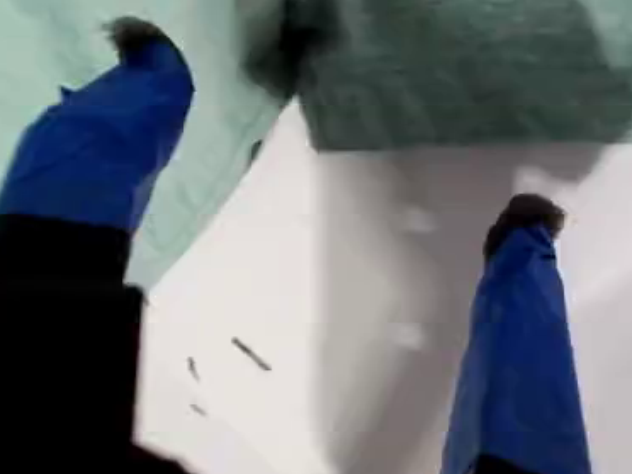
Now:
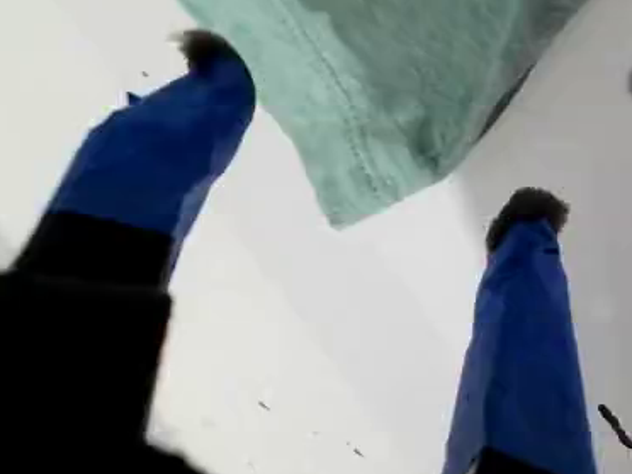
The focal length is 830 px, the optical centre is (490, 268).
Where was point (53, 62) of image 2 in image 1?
out of view
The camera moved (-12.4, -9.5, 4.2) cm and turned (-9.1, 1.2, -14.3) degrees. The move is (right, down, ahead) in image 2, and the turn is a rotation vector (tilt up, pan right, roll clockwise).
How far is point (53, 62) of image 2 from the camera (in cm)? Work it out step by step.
Match in image 1: out of view, so can't triangulate
Estimated depth ≈ 22.7 cm
